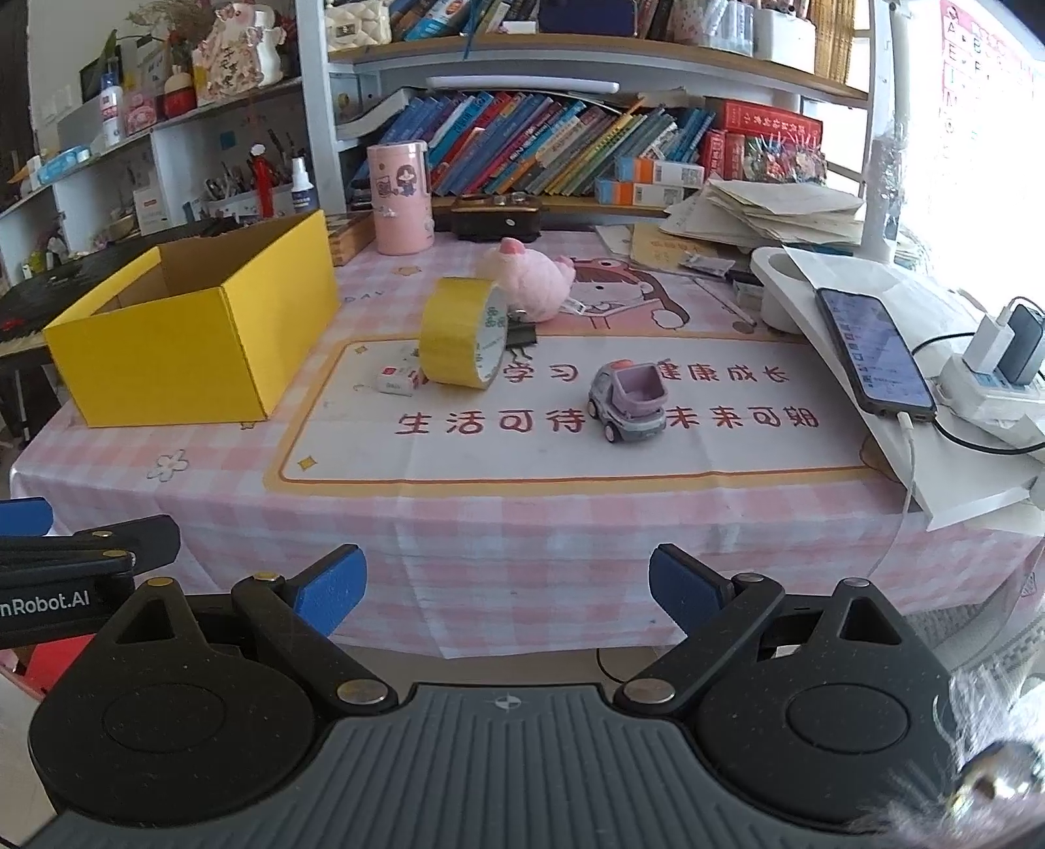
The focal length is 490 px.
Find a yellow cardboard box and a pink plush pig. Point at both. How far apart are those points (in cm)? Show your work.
Yellow cardboard box: at (201, 331), depth ~ 30.1 cm
Pink plush pig: at (535, 281), depth ~ 41.6 cm
Gap in the image plane ~ 25.4 cm
Depth gap = 41.6 - 30.1 = 11.5 cm
Straight-line distance = sqrt(gap in the image plane**2 + depth gap**2) = sqrt(25.4**2 + 11.5**2) = 27.9 cm
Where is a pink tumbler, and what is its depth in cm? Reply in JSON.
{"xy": [400, 192], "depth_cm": 59.2}
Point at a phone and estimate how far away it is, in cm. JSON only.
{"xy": [887, 381], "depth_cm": 28.0}
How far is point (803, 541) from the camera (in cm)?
27.3
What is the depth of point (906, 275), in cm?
42.1
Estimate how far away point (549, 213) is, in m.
0.740
